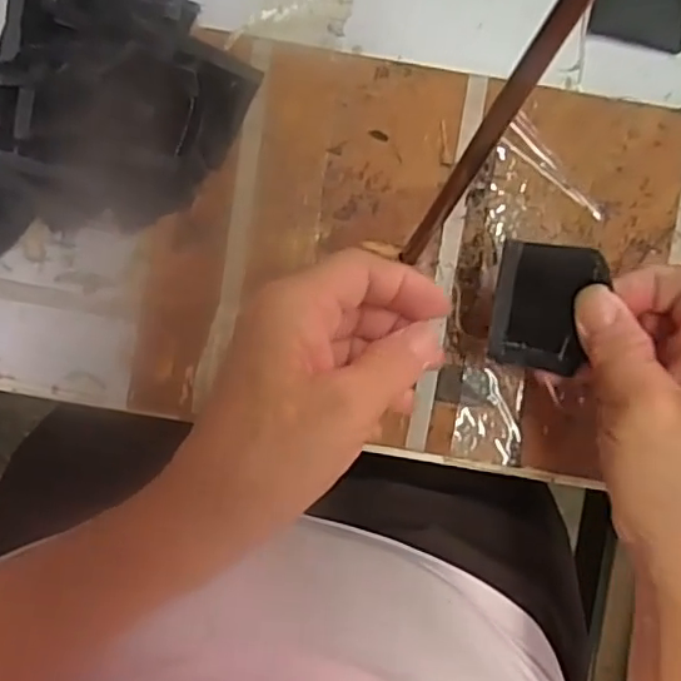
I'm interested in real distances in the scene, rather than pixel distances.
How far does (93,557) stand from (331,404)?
0.291 feet

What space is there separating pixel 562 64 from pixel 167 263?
213mm

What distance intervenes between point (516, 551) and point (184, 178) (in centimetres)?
27.8

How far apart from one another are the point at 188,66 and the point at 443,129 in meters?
0.119

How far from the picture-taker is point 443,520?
41.7 cm

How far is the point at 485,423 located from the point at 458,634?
0.324 ft

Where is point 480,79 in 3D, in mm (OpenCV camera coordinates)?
(64, -120, 351)

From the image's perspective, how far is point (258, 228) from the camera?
343 mm

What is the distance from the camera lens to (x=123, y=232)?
1.137ft

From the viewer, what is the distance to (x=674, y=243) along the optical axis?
1.157ft

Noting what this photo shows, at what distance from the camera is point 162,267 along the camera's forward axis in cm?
34.4

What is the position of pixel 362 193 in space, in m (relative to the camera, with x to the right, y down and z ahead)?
(0.010, -0.068, 0.347)

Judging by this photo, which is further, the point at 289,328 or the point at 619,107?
the point at 619,107

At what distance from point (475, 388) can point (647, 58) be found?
0.588 feet

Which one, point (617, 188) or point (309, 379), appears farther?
point (617, 188)

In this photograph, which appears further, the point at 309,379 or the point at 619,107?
the point at 619,107

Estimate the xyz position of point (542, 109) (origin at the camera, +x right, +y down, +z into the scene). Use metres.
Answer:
(0.095, -0.108, 0.357)

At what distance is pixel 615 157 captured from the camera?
0.353m

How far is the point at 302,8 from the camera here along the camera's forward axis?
357 millimetres

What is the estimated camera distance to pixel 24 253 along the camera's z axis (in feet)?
1.136

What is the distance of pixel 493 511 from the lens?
42.8 centimetres
